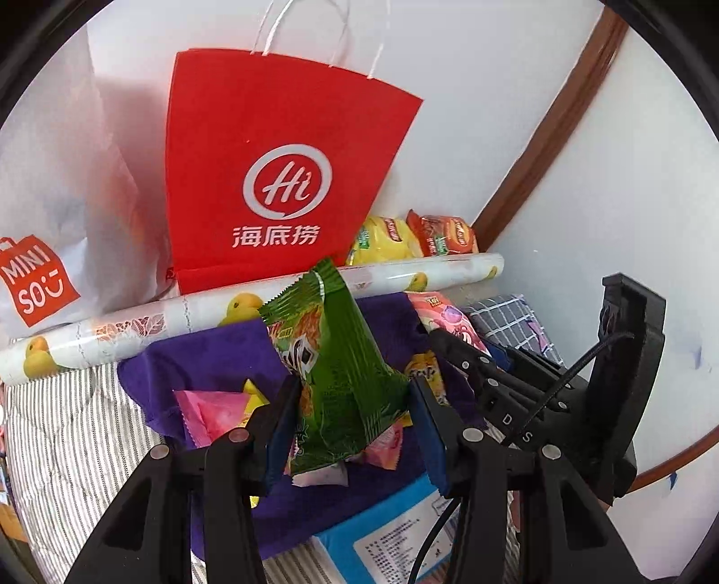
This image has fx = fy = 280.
Which is farther away in this picture, the purple cloth at 216,355 or the spot at pixel 494,496?
=> the purple cloth at 216,355
Which is farther away in this picture, the pink sachet at 211,413 or the green snack packet at 337,373?
=> the pink sachet
Which is farther away in this picture, the spot at pixel 438,449 or the spot at pixel 378,426?
=> the spot at pixel 378,426
Which is farther away in this picture, the spot at pixel 489,120 or the spot at pixel 468,198?
=> the spot at pixel 468,198
Which is farther away in this picture, the spot at pixel 558,215 or the spot at pixel 144,333?
=> the spot at pixel 558,215
For the log: distance between the purple cloth at 216,355 and the green snack packet at 337,373 in centimeters? No need to be exact.
=> roughly 22 cm
